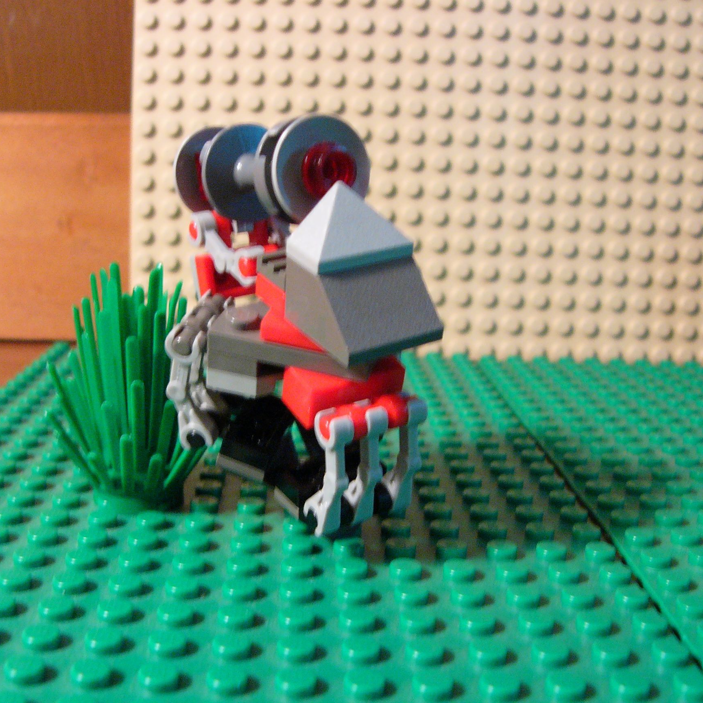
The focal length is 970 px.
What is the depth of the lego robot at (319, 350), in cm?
16.9
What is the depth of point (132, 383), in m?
0.150
